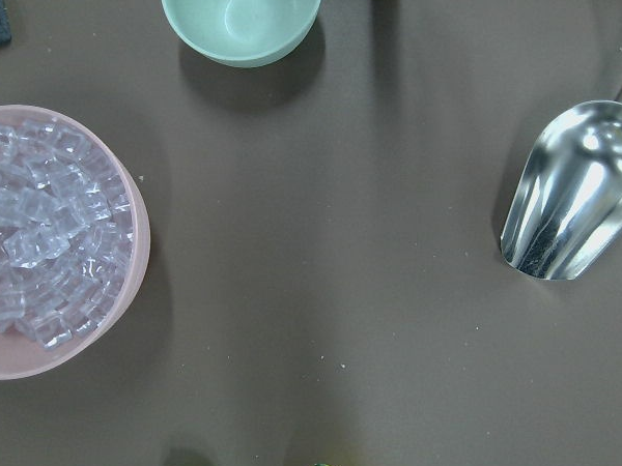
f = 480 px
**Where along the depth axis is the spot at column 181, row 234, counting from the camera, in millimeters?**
Around 432 mm.

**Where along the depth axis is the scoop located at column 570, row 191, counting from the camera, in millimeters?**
Around 379 mm.

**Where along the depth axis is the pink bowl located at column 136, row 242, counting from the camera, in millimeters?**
Around 346 mm.

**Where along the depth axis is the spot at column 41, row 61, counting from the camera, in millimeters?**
Around 458 mm.

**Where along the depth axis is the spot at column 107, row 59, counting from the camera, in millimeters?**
Around 452 mm.

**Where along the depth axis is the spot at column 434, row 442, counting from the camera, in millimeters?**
Around 399 mm.

